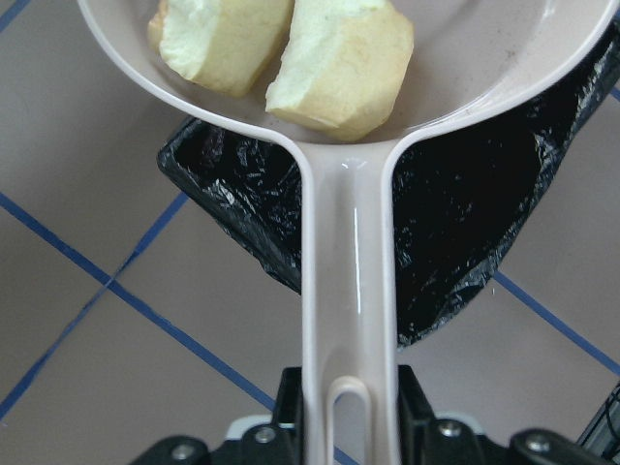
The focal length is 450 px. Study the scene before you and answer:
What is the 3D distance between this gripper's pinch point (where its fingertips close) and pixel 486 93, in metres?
0.144

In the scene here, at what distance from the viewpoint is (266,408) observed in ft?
1.404

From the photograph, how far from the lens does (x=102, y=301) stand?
42.0cm

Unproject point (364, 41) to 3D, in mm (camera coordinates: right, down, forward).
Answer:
(23, -84, 197)

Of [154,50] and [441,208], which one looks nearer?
[154,50]

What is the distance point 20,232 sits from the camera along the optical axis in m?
0.415

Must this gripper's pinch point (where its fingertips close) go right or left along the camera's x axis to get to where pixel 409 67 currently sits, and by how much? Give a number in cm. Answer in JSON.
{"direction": "right", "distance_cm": 3.4}

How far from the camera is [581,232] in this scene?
464 millimetres

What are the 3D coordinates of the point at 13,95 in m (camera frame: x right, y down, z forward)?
(-0.279, -0.128, 0.418)

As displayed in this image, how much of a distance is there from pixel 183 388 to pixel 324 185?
13.58 inches

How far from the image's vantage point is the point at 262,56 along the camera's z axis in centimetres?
21.2

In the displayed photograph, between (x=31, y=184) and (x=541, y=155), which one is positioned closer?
(x=541, y=155)

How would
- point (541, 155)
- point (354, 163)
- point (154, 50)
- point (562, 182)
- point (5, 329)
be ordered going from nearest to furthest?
1. point (354, 163)
2. point (154, 50)
3. point (541, 155)
4. point (5, 329)
5. point (562, 182)

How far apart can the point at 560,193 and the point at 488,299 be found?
13.5 centimetres

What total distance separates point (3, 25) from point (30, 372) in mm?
326

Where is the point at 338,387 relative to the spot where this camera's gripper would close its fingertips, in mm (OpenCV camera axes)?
(-4, -10, -23)

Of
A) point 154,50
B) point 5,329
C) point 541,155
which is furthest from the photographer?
point 5,329

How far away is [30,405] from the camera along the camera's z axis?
411 mm

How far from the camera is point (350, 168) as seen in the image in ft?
0.484

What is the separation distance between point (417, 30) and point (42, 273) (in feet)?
1.270

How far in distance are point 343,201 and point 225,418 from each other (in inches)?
13.62

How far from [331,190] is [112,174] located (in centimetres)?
34.1

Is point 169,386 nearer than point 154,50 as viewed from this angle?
No

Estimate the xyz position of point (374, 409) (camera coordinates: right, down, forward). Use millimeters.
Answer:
(19, 53, 135)

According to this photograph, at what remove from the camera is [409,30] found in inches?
7.90

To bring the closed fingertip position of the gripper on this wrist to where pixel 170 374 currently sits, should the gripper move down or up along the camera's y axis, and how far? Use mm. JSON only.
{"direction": "down", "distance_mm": 75}

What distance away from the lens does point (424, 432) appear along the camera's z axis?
11.3 centimetres
